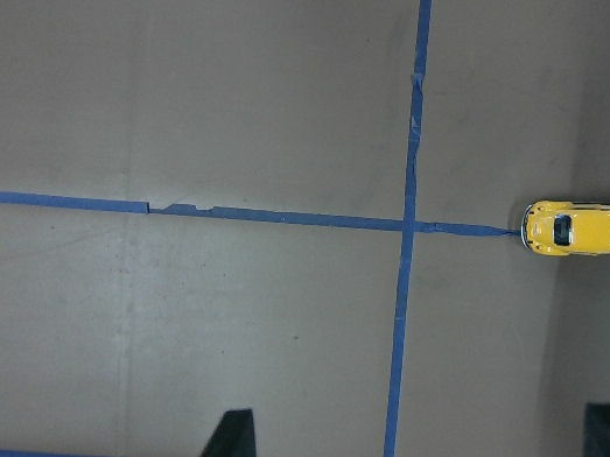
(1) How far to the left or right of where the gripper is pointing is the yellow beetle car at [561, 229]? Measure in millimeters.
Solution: right 145 mm
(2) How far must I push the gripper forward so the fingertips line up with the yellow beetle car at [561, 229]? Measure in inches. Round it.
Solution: 12 in
